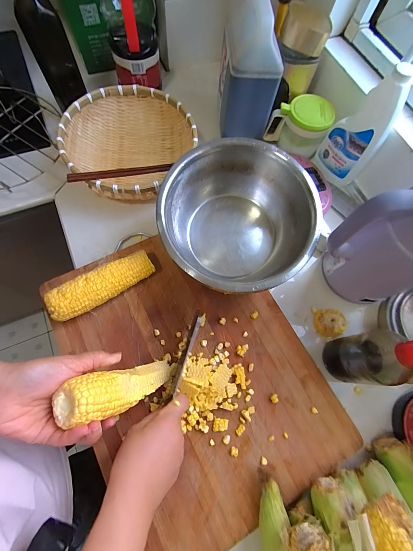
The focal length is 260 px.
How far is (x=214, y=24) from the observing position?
1.951ft

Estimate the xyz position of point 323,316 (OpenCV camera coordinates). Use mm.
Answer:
(202, 70, 444)

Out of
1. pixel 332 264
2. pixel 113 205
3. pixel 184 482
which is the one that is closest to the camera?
pixel 184 482

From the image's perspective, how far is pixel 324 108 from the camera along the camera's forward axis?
0.507 meters

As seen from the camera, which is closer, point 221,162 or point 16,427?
point 16,427

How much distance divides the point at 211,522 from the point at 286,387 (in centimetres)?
20.0

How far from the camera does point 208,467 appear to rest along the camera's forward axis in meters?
0.356

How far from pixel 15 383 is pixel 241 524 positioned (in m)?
0.332

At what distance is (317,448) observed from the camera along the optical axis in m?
0.372

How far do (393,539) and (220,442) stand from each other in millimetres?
201

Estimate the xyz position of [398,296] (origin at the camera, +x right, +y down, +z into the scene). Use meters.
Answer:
(0.321, 0.035, 0.430)

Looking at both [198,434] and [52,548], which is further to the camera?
[198,434]

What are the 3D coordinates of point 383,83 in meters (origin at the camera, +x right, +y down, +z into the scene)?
(0.275, -0.298, 0.400)

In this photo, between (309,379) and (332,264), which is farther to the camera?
(332,264)

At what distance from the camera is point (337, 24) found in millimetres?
492

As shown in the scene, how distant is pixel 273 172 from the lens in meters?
0.432

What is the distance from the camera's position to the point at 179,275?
0.455 m

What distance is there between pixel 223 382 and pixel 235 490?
139 mm

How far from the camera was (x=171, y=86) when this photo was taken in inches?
25.15

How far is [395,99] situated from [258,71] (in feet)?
0.718

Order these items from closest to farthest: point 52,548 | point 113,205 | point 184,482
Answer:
point 52,548 < point 184,482 < point 113,205

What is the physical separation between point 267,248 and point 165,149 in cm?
31.7

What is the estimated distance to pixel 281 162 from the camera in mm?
408
